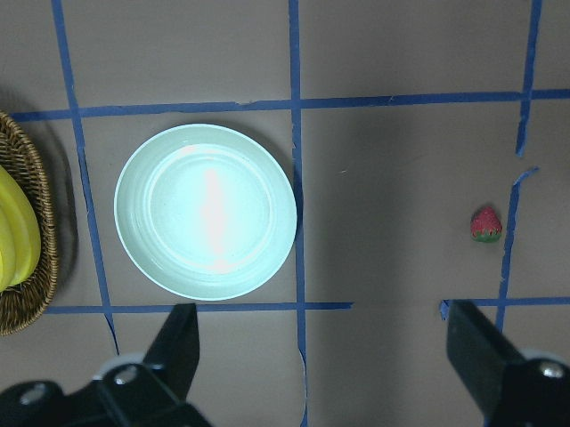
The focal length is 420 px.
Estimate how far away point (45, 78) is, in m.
0.439
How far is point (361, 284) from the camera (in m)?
0.494
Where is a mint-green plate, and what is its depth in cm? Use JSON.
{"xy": [207, 210], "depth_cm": 46.9}
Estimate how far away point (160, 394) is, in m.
0.092
